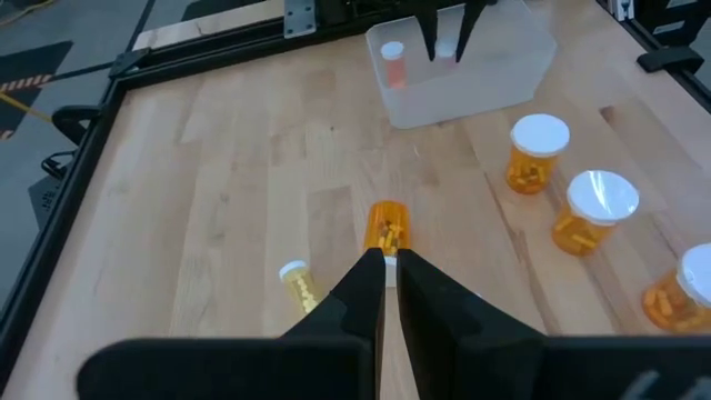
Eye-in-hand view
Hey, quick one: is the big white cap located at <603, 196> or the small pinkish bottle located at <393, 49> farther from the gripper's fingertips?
small pinkish bottle
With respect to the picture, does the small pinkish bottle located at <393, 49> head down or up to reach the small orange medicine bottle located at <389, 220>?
down
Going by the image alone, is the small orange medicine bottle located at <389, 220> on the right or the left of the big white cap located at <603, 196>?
left
